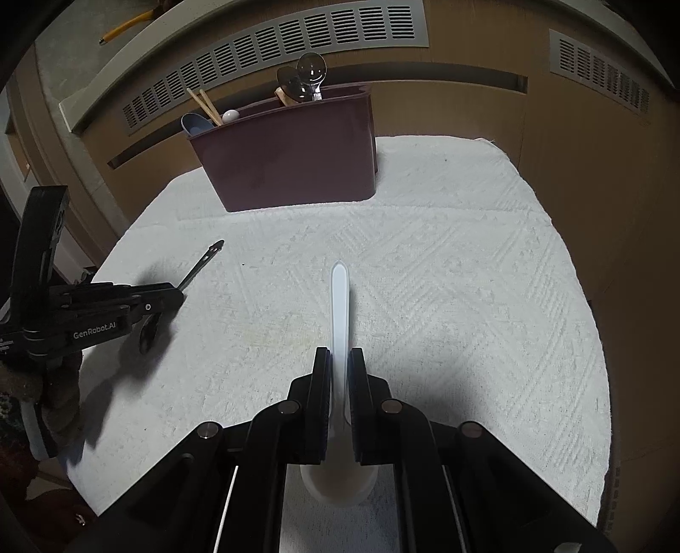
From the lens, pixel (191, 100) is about 0.312 m away.
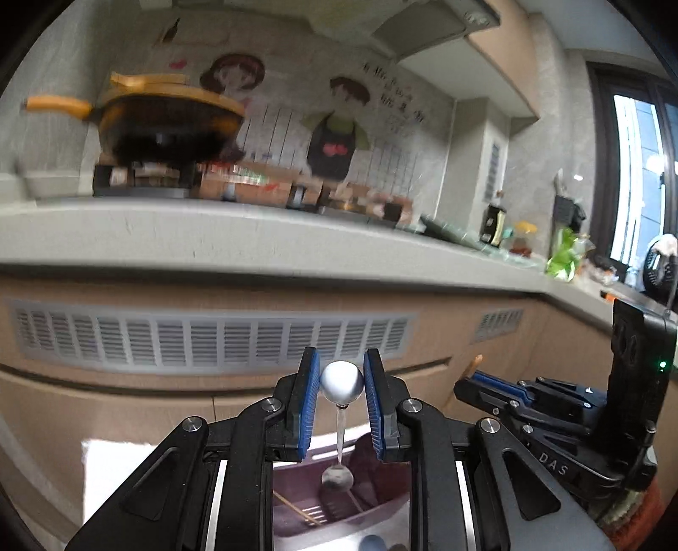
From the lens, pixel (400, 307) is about 0.360 m away.
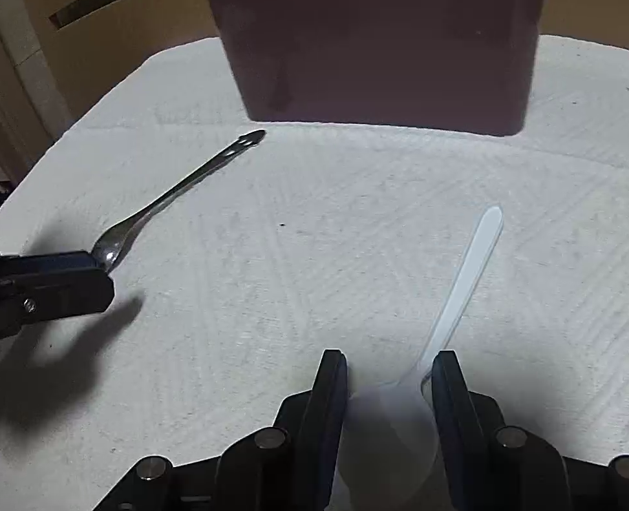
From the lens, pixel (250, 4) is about 0.183 m away.
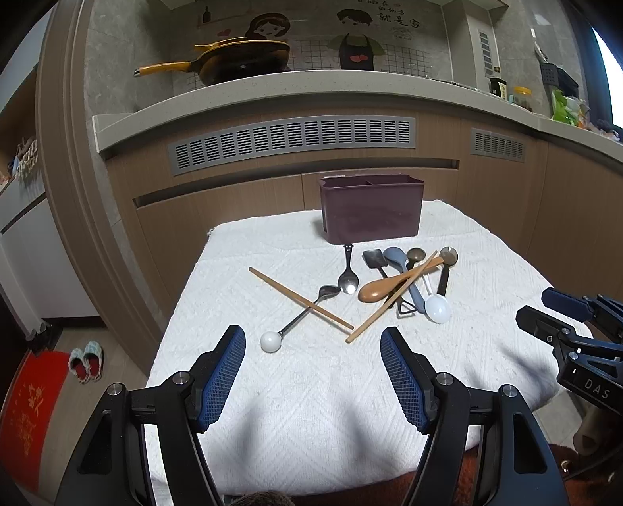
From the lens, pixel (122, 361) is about 0.757 m away.
